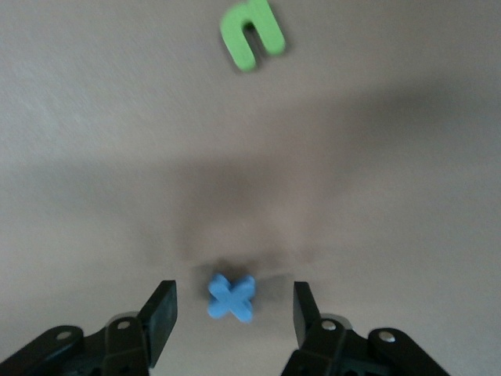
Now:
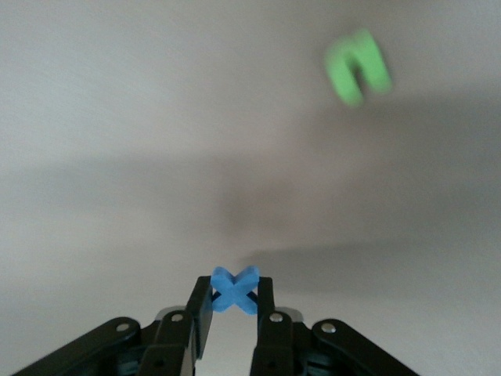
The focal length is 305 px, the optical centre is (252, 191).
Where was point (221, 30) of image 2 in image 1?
out of view
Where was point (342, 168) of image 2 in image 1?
[250, 144]
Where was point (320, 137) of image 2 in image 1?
[222, 111]
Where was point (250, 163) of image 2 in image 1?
[149, 143]
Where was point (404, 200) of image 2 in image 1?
[320, 178]
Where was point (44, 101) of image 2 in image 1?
out of view
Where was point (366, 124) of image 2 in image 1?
[271, 94]
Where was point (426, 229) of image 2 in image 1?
[347, 208]
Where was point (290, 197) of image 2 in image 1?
[196, 179]
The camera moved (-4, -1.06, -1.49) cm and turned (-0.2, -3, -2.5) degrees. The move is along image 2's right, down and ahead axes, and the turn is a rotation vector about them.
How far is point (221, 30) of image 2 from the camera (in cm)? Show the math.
Match in image 1: out of view, so can't triangulate
Estimated depth ~ 14.8 cm
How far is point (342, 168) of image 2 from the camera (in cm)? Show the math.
Match in image 1: (250, 144)
Lens distortion: small
With the camera's turn undone = (250, 144) rotated by (0.2, 3, 2.5) degrees = (268, 143)
Parallax in x = 268 - 342 = -74 px
Pixels from centre = 268 - 252 = 16 px
Depth = (focal length * move right - pixels from centre * move ahead) / parallax = (305 * (-4) - 16 * (-1.49)) / (-74) = (-1220 - (-23.84)) / (-74) = -1196.16 / (-74) = 16.2 cm
